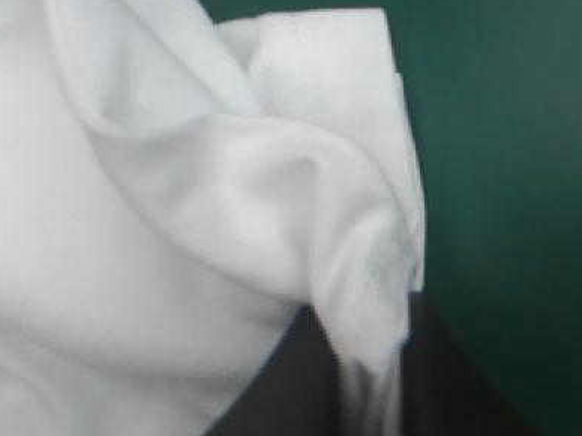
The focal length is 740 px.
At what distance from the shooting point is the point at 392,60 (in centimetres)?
13.4

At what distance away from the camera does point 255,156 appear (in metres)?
0.121

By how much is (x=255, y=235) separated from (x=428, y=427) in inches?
1.91

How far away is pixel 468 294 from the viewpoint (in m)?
0.134

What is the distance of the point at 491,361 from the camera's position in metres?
0.132

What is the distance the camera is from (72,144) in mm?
142

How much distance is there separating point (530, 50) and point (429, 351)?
0.208ft

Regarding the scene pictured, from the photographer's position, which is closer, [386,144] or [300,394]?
[300,394]

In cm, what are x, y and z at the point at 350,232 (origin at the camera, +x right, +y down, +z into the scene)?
(0.9, 0.2, 11.1)

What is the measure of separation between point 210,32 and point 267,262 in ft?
0.151

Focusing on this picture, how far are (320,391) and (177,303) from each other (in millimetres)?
48

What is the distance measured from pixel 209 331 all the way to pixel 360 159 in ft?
0.129

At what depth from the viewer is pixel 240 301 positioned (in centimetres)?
12.8

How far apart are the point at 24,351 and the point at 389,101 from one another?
0.081 meters

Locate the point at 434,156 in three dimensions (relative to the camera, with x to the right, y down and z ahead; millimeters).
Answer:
(27, -11, 137)

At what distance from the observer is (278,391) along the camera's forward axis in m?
0.090

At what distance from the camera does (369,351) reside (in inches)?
4.00

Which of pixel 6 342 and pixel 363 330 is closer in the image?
pixel 363 330

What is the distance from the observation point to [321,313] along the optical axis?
0.108 metres

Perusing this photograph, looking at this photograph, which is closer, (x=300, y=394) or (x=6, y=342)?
(x=300, y=394)

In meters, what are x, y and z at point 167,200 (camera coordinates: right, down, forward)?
(-0.020, -0.003, 0.125)
